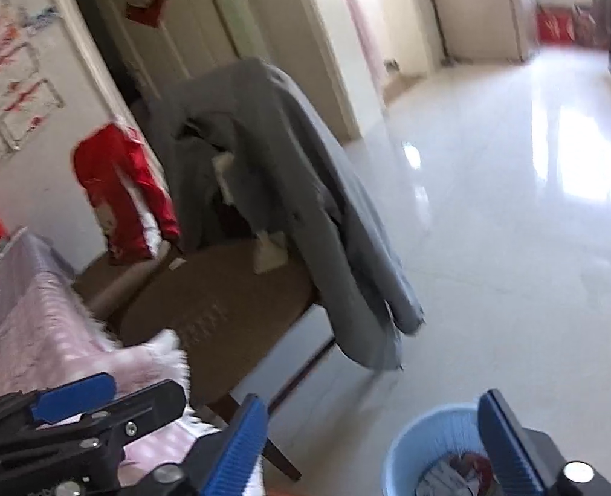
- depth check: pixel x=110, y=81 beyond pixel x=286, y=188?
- yes
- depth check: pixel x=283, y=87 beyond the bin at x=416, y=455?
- no
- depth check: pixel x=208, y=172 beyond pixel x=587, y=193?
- no
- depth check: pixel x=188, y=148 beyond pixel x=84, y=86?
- no
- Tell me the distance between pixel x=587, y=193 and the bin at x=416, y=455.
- 47.7 inches
